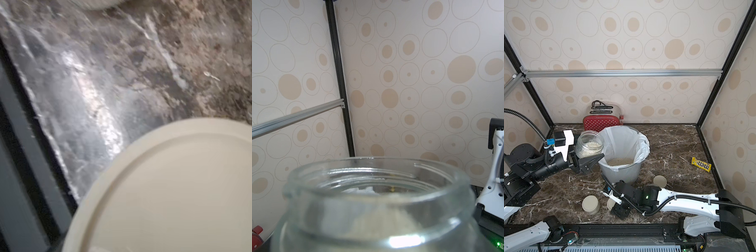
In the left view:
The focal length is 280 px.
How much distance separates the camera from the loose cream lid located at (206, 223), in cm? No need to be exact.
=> 8 cm
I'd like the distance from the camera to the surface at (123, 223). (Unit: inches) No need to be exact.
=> 3 in
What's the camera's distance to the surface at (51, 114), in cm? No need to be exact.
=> 19 cm
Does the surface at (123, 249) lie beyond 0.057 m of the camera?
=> yes
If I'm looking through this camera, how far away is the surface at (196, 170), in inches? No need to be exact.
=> 3 in
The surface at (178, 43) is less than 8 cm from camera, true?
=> no
